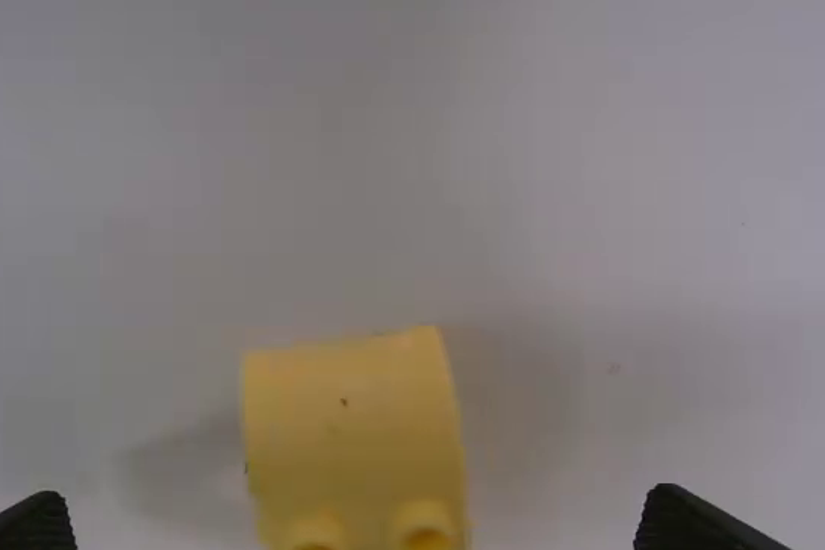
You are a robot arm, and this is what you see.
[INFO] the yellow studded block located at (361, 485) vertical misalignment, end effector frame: 1.2 cm up
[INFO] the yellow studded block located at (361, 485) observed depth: 8.6 cm
